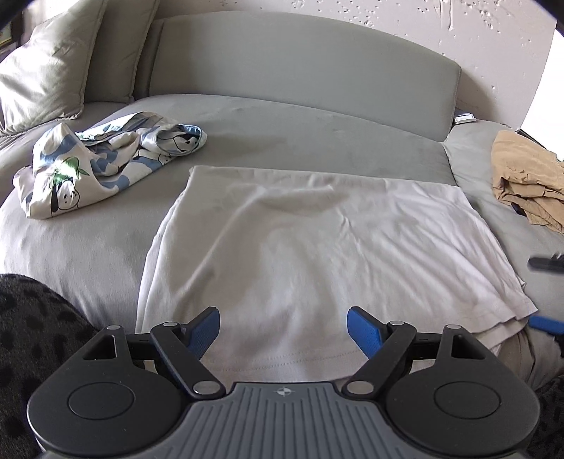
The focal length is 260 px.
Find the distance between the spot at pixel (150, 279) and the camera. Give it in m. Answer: 0.187 meters
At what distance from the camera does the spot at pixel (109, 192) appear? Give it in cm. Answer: 25.6 centimeters
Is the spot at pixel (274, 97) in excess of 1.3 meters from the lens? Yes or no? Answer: no
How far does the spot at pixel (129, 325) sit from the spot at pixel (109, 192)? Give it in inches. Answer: 6.8 inches
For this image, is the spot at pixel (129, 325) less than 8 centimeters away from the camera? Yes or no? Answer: no
